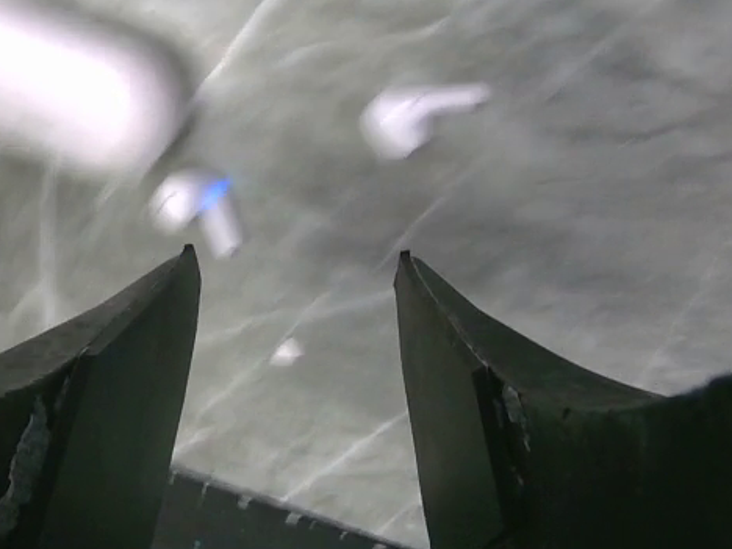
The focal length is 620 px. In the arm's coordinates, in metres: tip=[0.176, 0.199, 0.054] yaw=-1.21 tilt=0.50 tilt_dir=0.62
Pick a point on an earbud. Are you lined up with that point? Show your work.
Earbud: pixel (191, 193)
Going straight down, the gripper lands at: (320, 198)
Offset right in the image ≈ -0.038 m
Offset up in the image ≈ 0.005 m
Image right, in the arm's axes = (cos(yaw), sin(yaw)) = (cos(-1.21), sin(-1.21)) = (0.353, -0.936)
Image up, in the arm's axes = (-sin(yaw), cos(yaw)) = (0.936, 0.353)
Move = offset right × image right + offset up × image up = -0.038 × (0.353, -0.936) + 0.005 × (0.936, 0.353) = (-0.009, 0.037) m
New position = tip + move = (0.176, 0.199) + (-0.009, 0.037) = (0.167, 0.236) m
Distance to move = √((-0.009)² + 0.037²) = 0.038 m
Lined up (within 0.02 m)? 0.038 ≥ 0.02, so no
